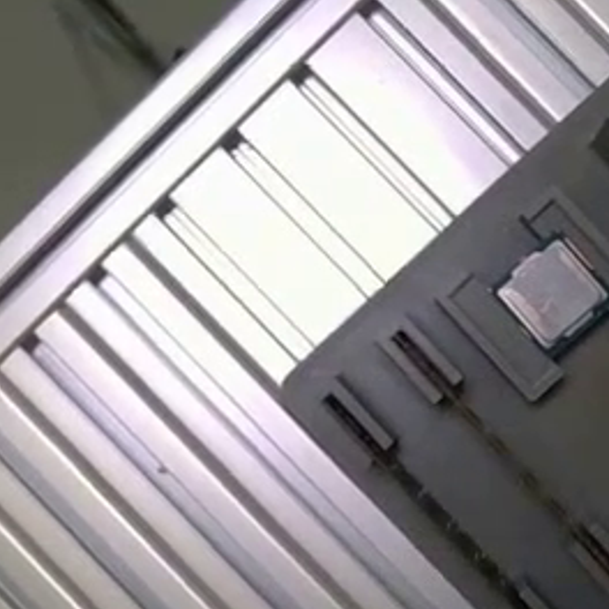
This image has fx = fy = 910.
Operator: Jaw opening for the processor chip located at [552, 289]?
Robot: 1.3in wide.
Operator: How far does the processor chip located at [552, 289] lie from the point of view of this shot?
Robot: Roughly 13.9in from the viewpoint.
